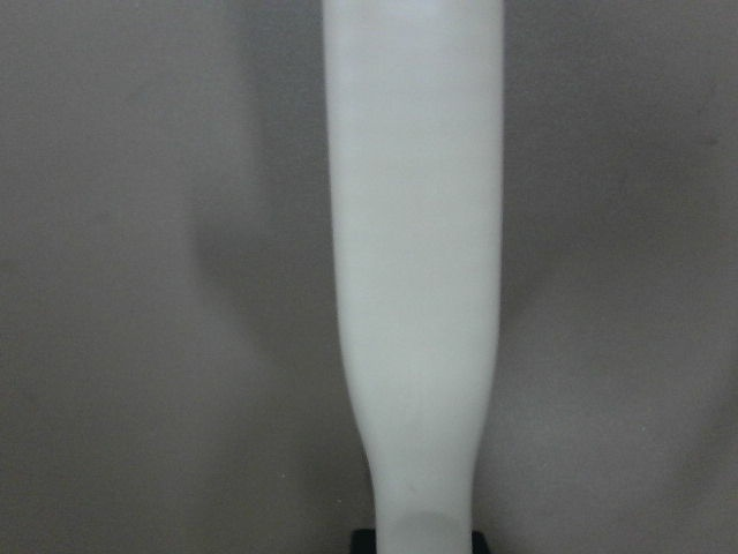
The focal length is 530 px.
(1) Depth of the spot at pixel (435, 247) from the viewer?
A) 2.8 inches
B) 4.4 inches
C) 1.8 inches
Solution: B
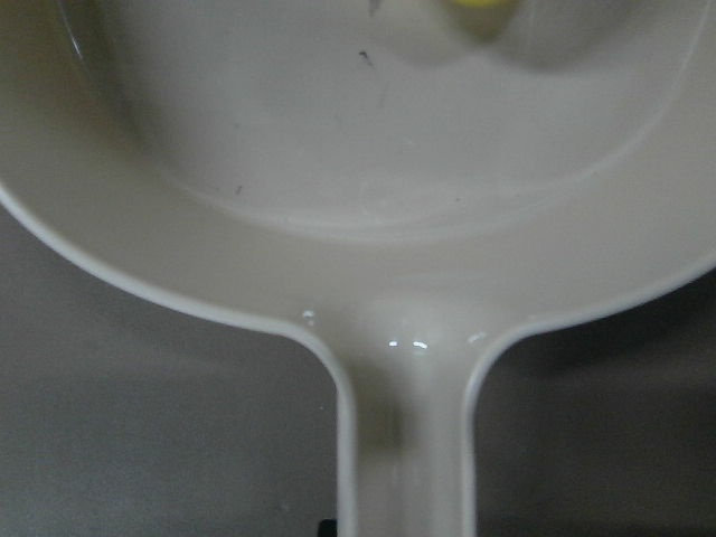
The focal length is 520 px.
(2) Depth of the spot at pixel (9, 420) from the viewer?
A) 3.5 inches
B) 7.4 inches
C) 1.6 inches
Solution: B
